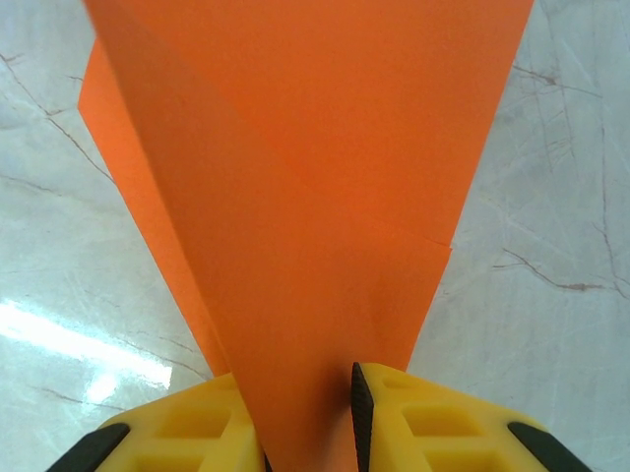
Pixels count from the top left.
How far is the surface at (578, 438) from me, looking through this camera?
0.103 meters
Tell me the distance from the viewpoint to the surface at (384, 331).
0.094 meters
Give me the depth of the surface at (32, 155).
0.088 meters
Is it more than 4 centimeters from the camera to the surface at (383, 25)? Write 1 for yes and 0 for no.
1
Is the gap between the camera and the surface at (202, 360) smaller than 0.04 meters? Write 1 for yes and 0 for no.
0
